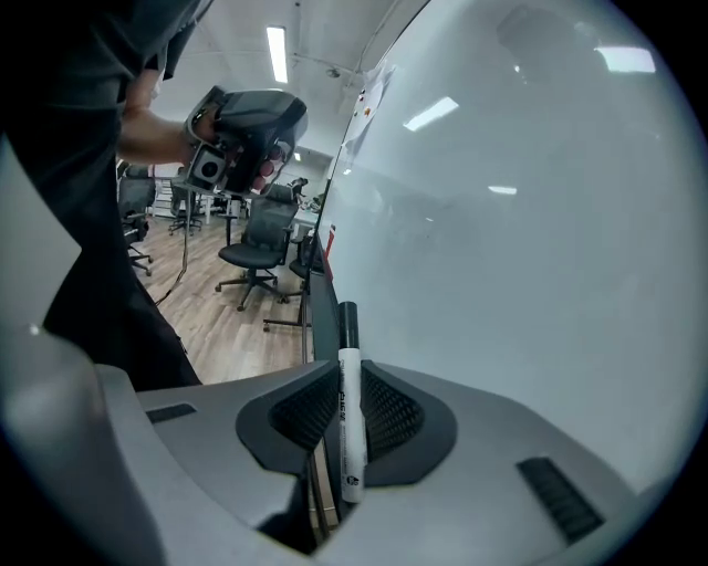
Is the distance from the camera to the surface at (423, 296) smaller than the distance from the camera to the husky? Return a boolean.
The camera can't see the husky from here.
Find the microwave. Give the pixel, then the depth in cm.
I don't see the microwave anywhere in the frame.
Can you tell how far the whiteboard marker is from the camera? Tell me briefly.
Around 9.7 centimetres.
